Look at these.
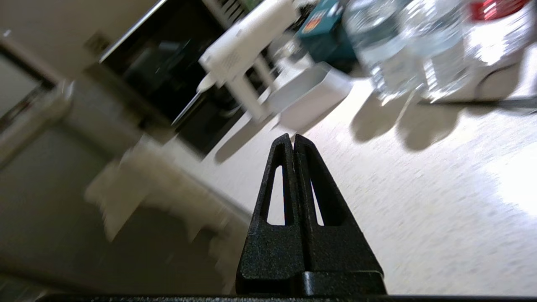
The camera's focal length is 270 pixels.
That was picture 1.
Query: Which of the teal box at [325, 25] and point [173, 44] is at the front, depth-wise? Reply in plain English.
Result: The teal box at [325, 25] is closest.
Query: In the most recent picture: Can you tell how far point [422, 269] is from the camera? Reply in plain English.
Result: The depth is 27.9 centimetres.
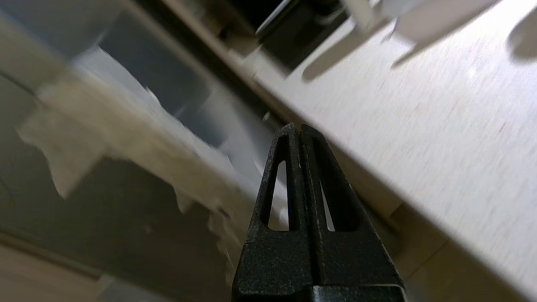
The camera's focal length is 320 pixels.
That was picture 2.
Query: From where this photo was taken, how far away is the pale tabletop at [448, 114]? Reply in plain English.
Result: Estimated at 35.5 centimetres.
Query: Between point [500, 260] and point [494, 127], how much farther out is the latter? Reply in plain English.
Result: Around 6.6 centimetres deeper.
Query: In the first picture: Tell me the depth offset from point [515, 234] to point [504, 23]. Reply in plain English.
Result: Around 11.2 centimetres, I think.
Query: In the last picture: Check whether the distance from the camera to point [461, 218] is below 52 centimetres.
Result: yes
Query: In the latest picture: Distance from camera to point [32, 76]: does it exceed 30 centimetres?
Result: yes
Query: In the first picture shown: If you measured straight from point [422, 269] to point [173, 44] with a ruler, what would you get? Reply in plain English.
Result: Straight line: 87.7 centimetres.
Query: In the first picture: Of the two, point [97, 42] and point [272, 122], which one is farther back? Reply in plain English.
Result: It would be point [97, 42].
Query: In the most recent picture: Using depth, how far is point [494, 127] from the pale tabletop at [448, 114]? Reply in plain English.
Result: My estimate is 5.0 centimetres.
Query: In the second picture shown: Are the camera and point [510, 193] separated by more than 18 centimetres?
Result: yes
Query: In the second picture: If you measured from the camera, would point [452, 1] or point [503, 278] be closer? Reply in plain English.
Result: It looks like point [503, 278] is nearer.
